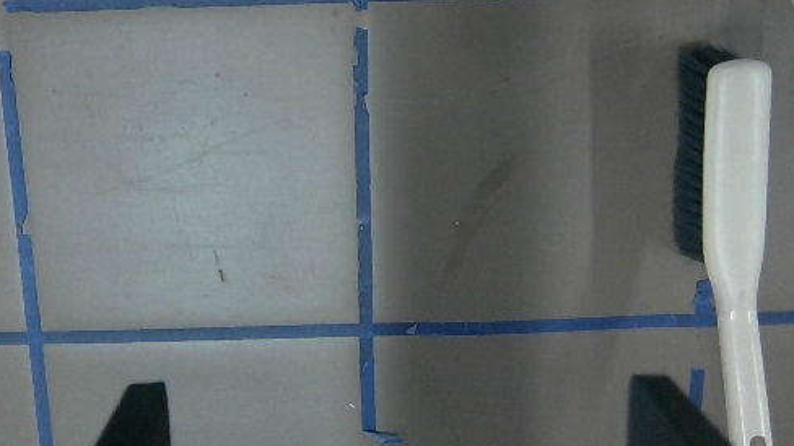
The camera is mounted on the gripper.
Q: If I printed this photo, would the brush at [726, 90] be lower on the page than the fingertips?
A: no
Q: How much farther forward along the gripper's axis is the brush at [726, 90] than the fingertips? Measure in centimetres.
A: roughly 30.0 cm
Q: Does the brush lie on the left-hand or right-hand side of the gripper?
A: right
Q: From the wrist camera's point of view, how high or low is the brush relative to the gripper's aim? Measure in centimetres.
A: up by 4.8 cm
